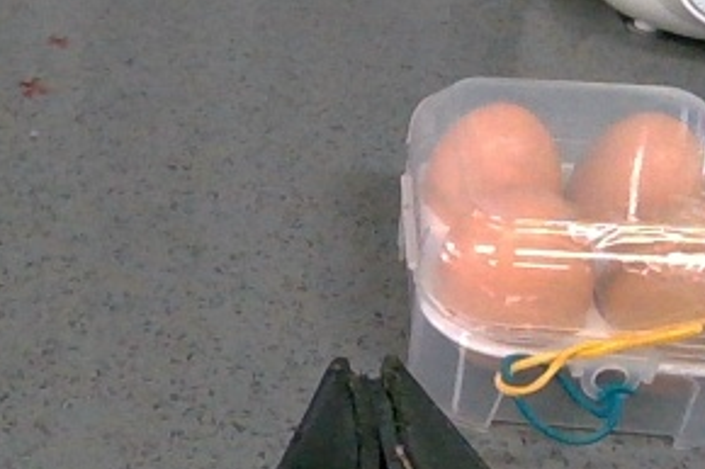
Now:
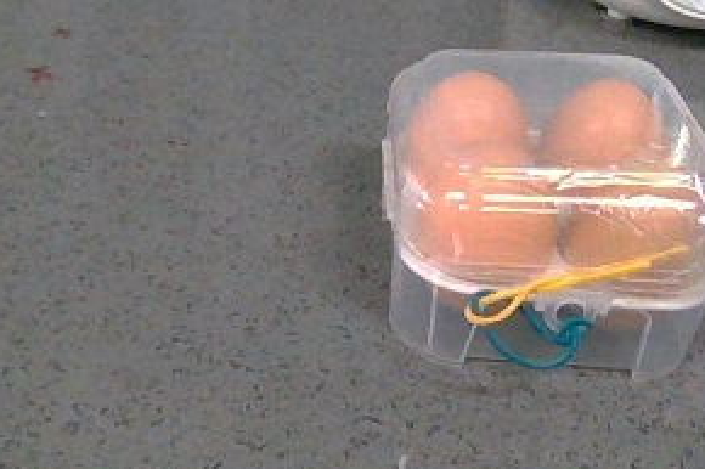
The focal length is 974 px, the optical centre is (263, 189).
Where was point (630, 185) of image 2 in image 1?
[682, 242]
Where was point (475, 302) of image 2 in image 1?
[506, 368]
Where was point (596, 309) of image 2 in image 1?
[640, 376]
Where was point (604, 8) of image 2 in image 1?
[630, 19]
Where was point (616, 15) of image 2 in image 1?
[643, 27]
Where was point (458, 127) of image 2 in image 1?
[487, 169]
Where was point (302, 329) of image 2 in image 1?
[313, 385]
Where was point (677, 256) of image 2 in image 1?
out of view
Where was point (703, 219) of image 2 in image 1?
out of view
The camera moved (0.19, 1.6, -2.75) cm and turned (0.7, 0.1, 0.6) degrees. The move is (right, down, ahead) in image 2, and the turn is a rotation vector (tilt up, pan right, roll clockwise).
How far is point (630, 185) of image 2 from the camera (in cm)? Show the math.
Same point in image 1: (682, 242)
Lens distortion: small
With the camera's turn undone = (682, 242) rotated by (-0.7, -0.1, -0.6) degrees = (681, 250)
Parallax in y = 250 − 185 = 65 px
Pixels from centre = 250 − 189 = 61 px
Depth = (focal length × move down − pixels from centre × move ahead) / parallax = (974 × 1.6 − 61 × (-2.75)) / 65 = (1558.4 − (-167.75)) / 65 = 1726.15 / 65 = 26.6 cm
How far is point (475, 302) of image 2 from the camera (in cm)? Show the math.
Same point in image 1: (506, 368)
Lens distortion: small
With the camera's turn undone = (506, 368) rotated by (-0.7, -0.1, -0.6) degrees = (507, 378)
Parallax in y = 378 − 302 = 76 px
Pixels from centre = 378 − 189 = 189 px
Depth = (focal length × move down − pixels from centre × move ahead) / parallax = (974 × 1.6 − 189 × (-2.75)) / 76 = (1558.4 − (-519.75)) / 76 = 2078.15 / 76 = 27.3 cm
